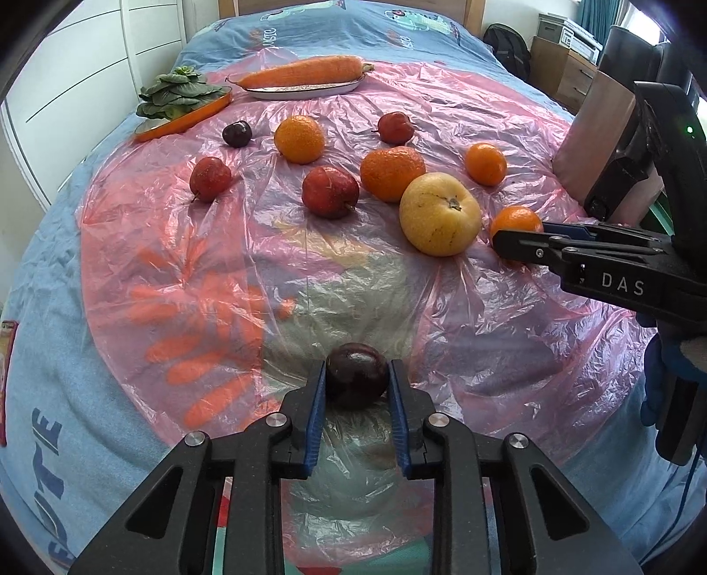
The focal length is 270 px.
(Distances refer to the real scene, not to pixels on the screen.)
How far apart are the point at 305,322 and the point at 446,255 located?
0.286 feet

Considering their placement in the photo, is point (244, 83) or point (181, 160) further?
point (244, 83)

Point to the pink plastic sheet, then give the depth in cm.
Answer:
[221,248], 14.6 cm

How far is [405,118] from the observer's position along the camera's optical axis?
0.657 feet

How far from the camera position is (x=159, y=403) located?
10.1 centimetres

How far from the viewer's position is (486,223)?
170 mm

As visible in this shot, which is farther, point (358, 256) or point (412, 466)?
point (358, 256)

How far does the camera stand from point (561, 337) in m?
0.121

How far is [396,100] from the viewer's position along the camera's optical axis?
265mm

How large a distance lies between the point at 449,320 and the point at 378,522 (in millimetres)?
99

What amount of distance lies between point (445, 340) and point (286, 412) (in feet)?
0.260

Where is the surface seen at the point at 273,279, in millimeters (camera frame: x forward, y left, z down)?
(138, 43, -10)

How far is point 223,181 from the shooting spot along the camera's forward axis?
16.6 cm

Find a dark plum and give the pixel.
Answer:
(356, 376)

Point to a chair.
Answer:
[610,133]

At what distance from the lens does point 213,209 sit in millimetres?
162

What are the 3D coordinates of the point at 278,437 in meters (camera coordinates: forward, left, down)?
(0.070, 0.023, 0.041)

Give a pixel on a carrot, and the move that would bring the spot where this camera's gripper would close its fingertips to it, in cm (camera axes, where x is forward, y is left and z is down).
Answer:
[301,73], offset (15.3, 7.7, -35.7)

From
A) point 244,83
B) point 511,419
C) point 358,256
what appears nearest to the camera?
point 511,419

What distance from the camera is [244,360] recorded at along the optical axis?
116mm

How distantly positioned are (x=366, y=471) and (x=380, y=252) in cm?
11.2
